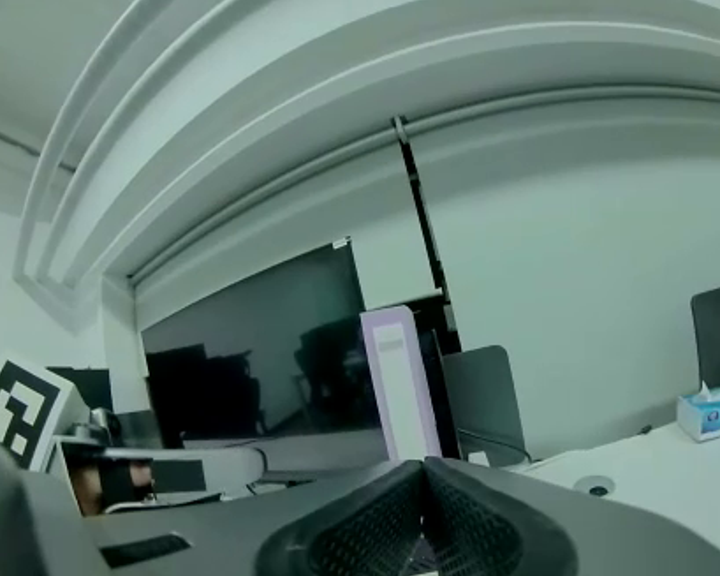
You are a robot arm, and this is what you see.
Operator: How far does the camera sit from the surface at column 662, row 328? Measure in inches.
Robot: Approximately 17.5 inches.
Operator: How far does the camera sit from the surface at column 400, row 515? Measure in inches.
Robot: Approximately 2.8 inches.
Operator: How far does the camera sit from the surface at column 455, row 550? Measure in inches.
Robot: Approximately 2.4 inches.
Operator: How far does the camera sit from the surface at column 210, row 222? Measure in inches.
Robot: Approximately 47.1 inches.
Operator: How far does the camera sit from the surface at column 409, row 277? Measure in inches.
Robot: Approximately 31.2 inches.
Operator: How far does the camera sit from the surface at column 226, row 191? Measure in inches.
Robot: Approximately 42.7 inches.
